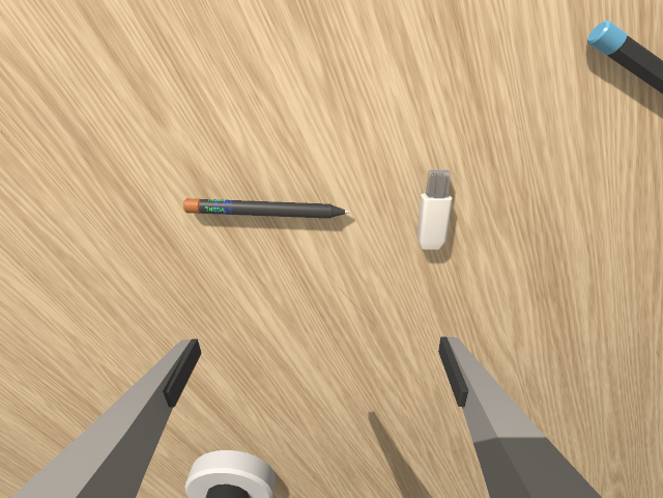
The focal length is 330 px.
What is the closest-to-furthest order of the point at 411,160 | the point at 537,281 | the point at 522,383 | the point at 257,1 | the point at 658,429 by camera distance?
the point at 257,1, the point at 411,160, the point at 537,281, the point at 522,383, the point at 658,429

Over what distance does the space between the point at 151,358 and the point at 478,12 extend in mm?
326

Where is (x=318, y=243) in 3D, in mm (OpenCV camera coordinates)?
(-9, -4, 224)

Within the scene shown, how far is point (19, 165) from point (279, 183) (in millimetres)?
160

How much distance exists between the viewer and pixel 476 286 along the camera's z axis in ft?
0.782

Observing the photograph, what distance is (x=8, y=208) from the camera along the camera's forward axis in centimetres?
21.6

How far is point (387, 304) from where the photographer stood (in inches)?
9.72

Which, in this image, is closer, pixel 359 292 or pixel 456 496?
pixel 359 292

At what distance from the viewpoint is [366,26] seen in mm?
167

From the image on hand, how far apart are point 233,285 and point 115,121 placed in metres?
0.124

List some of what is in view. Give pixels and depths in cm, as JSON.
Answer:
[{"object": "plug", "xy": [434, 211], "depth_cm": 20.0}, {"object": "pen", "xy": [262, 209], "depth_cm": 20.4}]

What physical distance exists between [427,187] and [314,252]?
85 mm

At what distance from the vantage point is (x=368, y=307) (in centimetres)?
24.9

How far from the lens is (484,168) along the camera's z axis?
0.653 ft

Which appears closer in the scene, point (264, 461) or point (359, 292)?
point (359, 292)

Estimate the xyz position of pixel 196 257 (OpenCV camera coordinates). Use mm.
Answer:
(-95, 6, 231)

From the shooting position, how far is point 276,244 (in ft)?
0.739

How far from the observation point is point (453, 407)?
0.299m
